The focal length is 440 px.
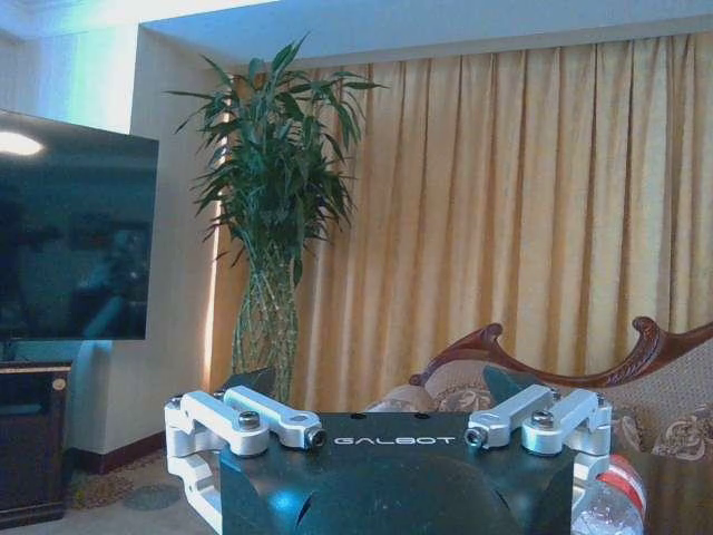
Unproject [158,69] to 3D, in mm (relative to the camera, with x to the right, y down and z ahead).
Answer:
(-1086, -1104, 2364)

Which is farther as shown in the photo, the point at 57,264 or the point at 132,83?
the point at 132,83

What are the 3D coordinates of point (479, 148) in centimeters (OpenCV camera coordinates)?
(67.4, -69.2, 244.0)

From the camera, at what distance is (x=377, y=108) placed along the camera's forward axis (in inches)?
103.96

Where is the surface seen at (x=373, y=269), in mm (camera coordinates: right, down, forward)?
(90, -22, 2613)

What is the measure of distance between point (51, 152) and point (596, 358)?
2.69 meters

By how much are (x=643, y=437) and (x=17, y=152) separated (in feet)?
8.58

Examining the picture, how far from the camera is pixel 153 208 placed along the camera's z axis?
2.06 m

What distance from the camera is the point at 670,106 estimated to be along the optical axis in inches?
84.42

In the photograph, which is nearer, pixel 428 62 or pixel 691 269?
pixel 691 269

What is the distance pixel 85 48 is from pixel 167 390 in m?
1.93

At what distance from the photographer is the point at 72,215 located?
1884 millimetres

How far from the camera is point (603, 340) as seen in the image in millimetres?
2190

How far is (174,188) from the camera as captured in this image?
2.54m

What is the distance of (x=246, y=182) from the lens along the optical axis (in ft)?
6.40

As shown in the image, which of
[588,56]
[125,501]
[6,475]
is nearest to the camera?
[6,475]

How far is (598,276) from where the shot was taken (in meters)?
2.20

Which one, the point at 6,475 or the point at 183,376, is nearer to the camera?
the point at 6,475

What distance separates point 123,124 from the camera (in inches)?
87.66

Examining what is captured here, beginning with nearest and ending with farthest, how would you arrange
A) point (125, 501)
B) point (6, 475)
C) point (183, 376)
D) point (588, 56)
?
point (6, 475) → point (125, 501) → point (588, 56) → point (183, 376)

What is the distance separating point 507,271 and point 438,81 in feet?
3.81

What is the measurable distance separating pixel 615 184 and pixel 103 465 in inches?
116.07

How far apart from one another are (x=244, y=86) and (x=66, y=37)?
0.96m
